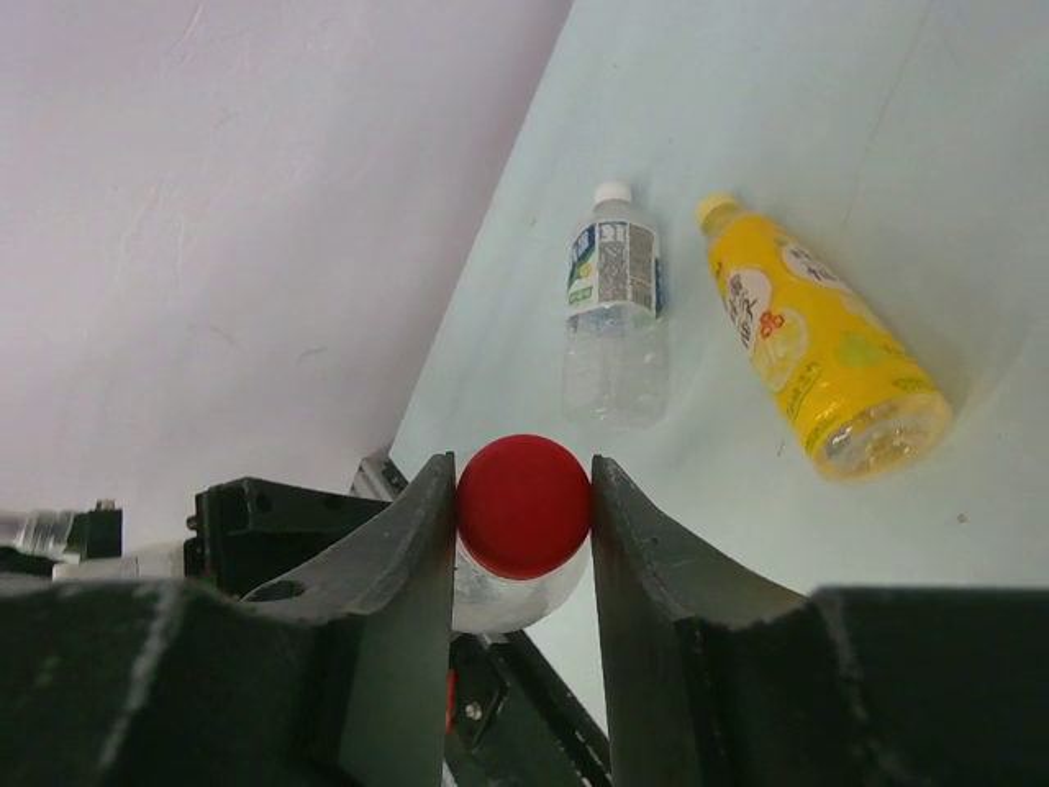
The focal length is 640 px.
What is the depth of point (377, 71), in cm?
69.0
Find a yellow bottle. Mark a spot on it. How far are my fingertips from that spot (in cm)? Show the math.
Where the fingertips would meet: at (526, 470), depth ≈ 14.9 cm
Yellow bottle: at (820, 351), depth ≈ 32.1 cm
Ahead = object depth − fingertip depth = 32.1 − 14.9 = 17.2 cm
Right of the fingertips ≈ 14.6 cm
Down from the fingertips ≈ -4.0 cm
Straight-line distance = √(ahead² + right² + down²) = √(17.2² + 14.6² + (-4.0)²) = 22.9 cm
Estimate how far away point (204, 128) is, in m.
0.630
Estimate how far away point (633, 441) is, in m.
0.495
